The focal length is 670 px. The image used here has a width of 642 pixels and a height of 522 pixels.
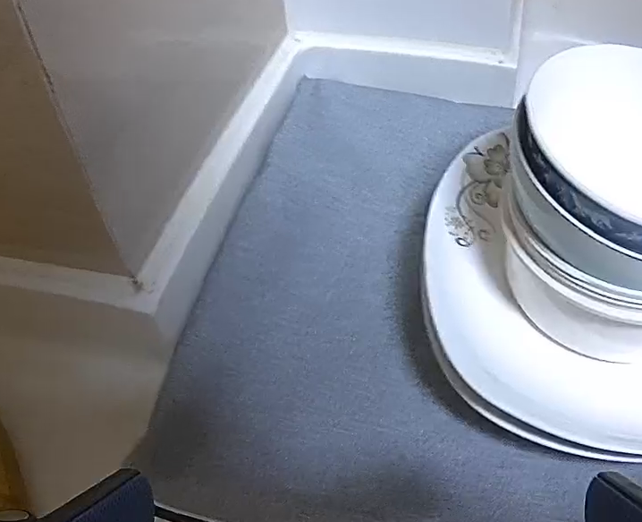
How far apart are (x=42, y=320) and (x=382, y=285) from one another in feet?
0.62

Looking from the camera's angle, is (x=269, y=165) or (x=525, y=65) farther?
(x=525, y=65)

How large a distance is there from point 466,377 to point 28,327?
0.25 m

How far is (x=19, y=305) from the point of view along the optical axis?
0.35 meters

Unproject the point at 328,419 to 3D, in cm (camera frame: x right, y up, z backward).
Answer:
(0.3, -7.4, -30.9)

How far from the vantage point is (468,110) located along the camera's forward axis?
43.6 cm

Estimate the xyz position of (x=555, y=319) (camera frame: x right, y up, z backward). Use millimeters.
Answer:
(103, -25, -282)

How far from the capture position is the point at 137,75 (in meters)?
0.29

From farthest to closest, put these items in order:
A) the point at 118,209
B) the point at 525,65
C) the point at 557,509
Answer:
the point at 525,65 → the point at 118,209 → the point at 557,509

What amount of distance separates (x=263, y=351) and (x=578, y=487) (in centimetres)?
16.6

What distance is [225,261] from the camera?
1.186ft

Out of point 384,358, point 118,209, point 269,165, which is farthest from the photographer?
point 269,165

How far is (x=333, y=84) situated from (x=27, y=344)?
10.26 inches

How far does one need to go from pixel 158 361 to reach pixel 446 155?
0.21 m

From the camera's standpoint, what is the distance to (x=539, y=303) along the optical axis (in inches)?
11.17

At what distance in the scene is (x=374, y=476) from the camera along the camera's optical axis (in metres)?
0.29

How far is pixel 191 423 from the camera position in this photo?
0.31 metres

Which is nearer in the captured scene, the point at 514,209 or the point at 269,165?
the point at 514,209

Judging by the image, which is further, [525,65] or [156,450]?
[525,65]

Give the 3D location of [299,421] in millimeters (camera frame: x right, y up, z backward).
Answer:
(-11, -75, -310)

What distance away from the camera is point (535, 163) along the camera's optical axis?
9.85 inches

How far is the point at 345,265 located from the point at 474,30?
0.591ft

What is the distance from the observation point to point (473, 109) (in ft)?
1.43
